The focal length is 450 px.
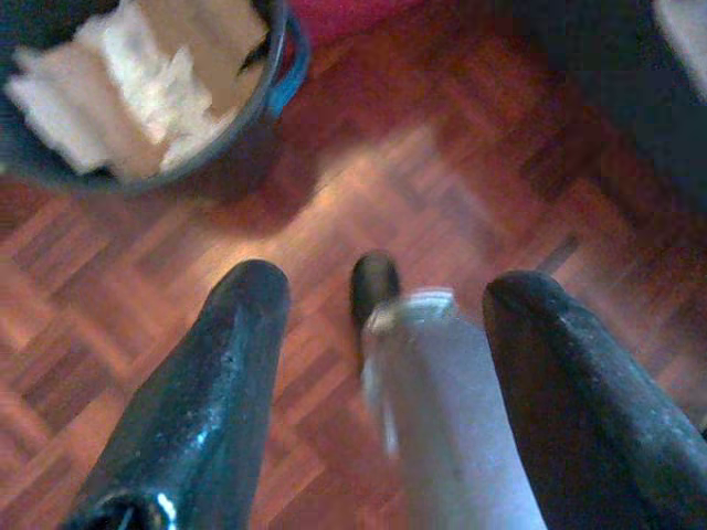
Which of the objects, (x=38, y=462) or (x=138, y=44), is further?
(x=38, y=462)

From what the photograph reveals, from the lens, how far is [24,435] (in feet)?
2.00

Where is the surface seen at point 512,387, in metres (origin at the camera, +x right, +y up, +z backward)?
(0.032, -0.024, -0.088)

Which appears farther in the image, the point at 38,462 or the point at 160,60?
the point at 38,462

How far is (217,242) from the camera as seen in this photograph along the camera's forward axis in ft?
2.07

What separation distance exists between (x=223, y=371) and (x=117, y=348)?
2.118 ft

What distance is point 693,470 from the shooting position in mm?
52

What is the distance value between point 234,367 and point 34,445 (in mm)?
722

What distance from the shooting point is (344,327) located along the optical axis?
25.15 inches

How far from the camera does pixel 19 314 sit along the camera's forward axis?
0.61m

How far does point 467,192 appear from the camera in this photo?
0.65 metres

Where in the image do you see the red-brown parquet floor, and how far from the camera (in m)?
[443,144], 0.651 m

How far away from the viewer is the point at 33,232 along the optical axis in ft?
2.03

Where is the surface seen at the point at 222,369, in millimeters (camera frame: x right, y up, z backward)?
(-18, -14, -62)

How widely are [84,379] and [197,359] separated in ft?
2.19

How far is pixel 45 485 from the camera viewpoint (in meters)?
0.61

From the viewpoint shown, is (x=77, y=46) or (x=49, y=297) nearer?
(x=77, y=46)

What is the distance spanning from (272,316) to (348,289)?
560 mm
